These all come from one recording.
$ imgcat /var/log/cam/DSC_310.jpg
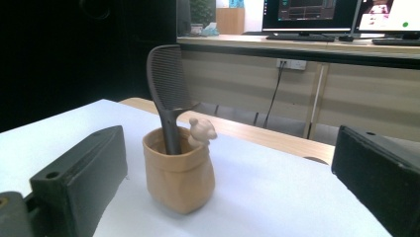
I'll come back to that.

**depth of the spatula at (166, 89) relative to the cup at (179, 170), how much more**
About 62 mm.

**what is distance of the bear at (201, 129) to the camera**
About 231 mm.

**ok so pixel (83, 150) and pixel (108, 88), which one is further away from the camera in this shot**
Pixel (108, 88).

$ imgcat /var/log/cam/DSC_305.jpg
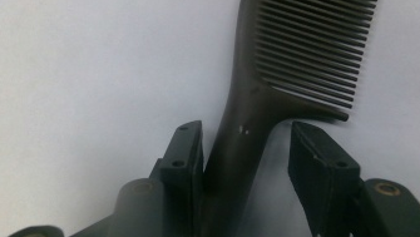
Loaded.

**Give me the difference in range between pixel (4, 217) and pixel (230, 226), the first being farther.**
About 43 mm.

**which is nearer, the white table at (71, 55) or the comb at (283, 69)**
The comb.

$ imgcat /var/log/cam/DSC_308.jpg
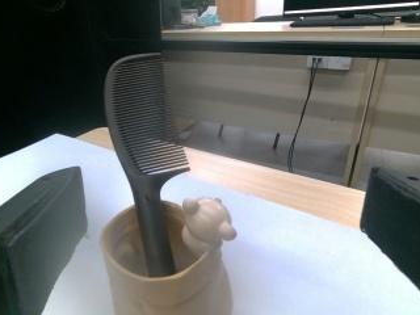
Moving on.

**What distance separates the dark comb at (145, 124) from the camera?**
About 215 mm.

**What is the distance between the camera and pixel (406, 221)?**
About 75 mm.

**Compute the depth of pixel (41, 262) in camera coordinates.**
About 64 mm.

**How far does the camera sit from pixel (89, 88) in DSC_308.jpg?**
About 1421 mm.

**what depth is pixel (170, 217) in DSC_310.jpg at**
About 242 mm.

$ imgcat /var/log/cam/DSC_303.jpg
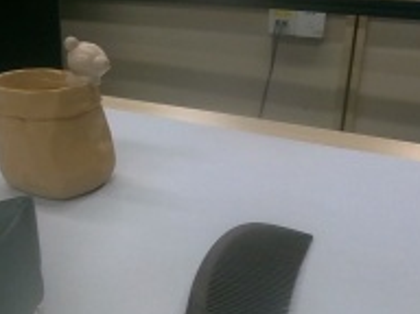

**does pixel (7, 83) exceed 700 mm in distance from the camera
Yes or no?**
No.

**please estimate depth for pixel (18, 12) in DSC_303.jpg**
About 1438 mm.

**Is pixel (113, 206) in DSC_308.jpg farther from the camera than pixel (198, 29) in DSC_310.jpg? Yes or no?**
No.

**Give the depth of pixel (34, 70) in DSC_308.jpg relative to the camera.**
About 1182 mm.

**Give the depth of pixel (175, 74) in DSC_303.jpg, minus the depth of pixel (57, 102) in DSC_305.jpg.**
1615 mm.

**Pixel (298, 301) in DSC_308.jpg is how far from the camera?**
About 219 mm.

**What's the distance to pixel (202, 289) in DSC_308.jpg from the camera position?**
About 164 mm.

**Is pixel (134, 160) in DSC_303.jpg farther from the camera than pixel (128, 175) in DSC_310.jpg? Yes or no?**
Yes.

